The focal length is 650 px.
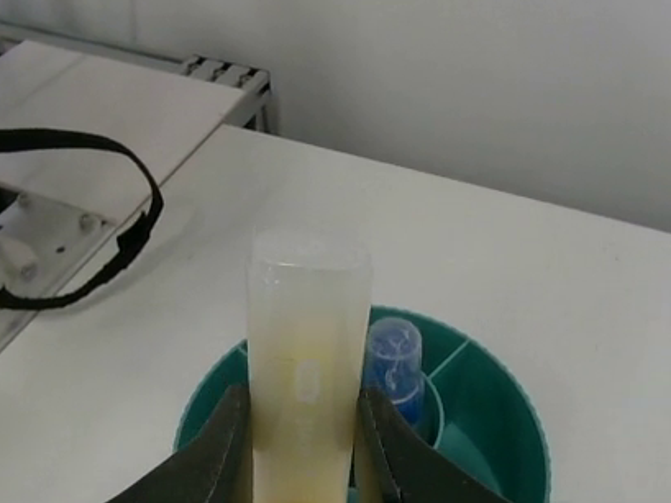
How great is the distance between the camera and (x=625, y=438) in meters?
0.353

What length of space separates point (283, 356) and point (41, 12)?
2.507 ft

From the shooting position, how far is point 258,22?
62.9cm

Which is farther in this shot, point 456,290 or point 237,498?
point 456,290

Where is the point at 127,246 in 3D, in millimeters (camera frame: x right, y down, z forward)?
(-136, -3, 419)

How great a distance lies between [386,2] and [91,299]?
0.341m

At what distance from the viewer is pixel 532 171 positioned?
0.592m

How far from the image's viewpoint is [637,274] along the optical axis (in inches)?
17.48

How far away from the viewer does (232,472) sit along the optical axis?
94 millimetres

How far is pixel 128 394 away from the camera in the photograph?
37.8 centimetres

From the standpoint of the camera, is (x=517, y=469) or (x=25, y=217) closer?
(x=517, y=469)

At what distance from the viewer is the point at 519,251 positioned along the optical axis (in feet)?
1.518

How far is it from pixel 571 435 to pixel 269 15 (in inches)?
17.99

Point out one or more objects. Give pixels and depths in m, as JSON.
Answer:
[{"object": "yellow marker", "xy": [307, 372], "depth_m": 0.122}, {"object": "teal cup", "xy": [504, 421], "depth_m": 0.275}]

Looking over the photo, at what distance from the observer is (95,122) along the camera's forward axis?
23.02 inches

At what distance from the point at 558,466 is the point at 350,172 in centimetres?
28.4

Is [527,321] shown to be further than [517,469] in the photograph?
Yes

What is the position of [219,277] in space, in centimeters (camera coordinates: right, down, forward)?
(-8.1, 1.9, 44.8)
